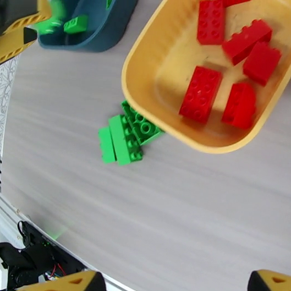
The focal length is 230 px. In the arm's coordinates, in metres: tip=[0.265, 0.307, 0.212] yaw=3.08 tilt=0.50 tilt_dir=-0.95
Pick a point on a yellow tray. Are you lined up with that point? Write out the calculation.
Yellow tray: pixel (143, 94)
Where the gripper would land: (237, 195)
Offset right in the picture ≈ -0.106 m
Offset up in the picture ≈ 0.123 m
Picture right, in the arm's axes = (cos(yaw), sin(yaw)) = (cos(3.08), sin(3.08)) = (-0.998, 0.062)
Picture up, in the arm's axes = (-sin(yaw), cos(yaw)) = (-0.062, -0.998)
Move = offset right · picture right + offset up · picture up = -0.106 · (-0.998, 0.062) + 0.123 · (-0.062, -0.998) = (0.098, -0.129) m
Goal = tip + move = (0.265, 0.307) + (0.098, -0.129) = (0.363, 0.178) m
Distance to move = √(0.098² + (-0.129)²) = 0.162 m
Lined up (within 0.02 m)? 0.162 ≥ 0.02, so no
